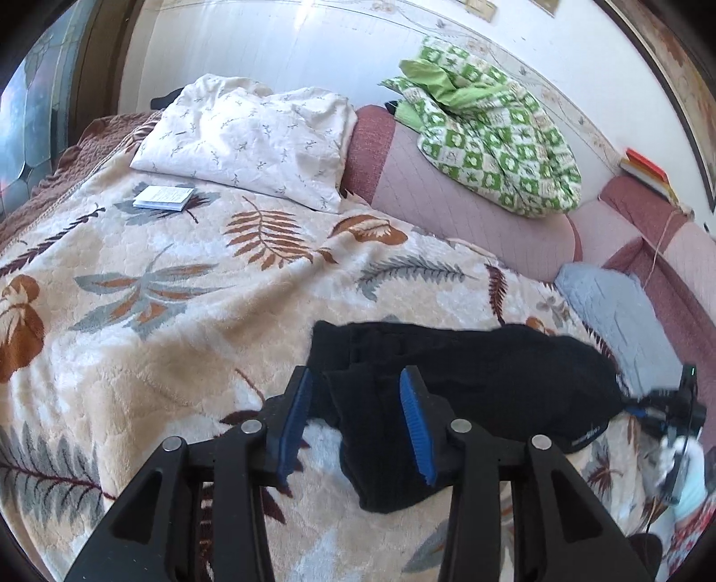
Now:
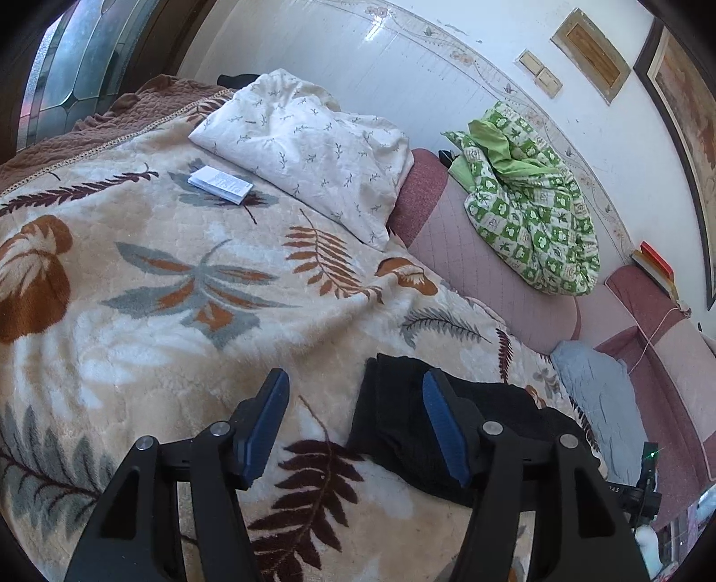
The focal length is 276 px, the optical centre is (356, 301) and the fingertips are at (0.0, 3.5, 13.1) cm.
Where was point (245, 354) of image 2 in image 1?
[167, 338]
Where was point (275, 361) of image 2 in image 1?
[199, 339]
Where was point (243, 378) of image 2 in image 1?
[167, 360]
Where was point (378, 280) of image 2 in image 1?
[327, 241]
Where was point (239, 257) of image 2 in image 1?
[180, 257]
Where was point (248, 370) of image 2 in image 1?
[172, 351]
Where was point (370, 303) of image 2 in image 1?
[315, 265]
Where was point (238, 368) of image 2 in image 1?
[161, 352]
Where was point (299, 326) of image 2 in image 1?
[225, 302]
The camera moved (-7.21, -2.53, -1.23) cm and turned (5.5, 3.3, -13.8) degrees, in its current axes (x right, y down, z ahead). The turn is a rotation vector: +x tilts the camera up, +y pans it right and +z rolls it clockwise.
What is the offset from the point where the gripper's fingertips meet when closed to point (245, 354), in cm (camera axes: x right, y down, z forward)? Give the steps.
In image 1: (167, 338)
Lens distortion: too large to triangulate
Estimated depth ≈ 15.6 cm
Right of the camera ≈ -6.8 cm
Down from the camera ≈ 3.3 cm
From the fingertips = (right, down, depth) − fingertips = (-6.8, 3.3, 15.6) − (0.0, 3.5, 13.1) = (-6.8, -0.2, 2.5) cm
Would the fingertips close on that exact spot? no
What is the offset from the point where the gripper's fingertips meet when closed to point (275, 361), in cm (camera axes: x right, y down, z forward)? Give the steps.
In image 1: (199, 339)
Lens distortion: too large to triangulate
Estimated depth ≈ 17.7 cm
Right of the camera ≈ -5.5 cm
Down from the camera ≈ 4.0 cm
From the fingertips = (right, down, depth) − fingertips = (-5.5, 4.0, 17.7) − (0.0, 3.5, 13.1) = (-5.5, 0.5, 4.6) cm
Would the fingertips close on that exact spot? no
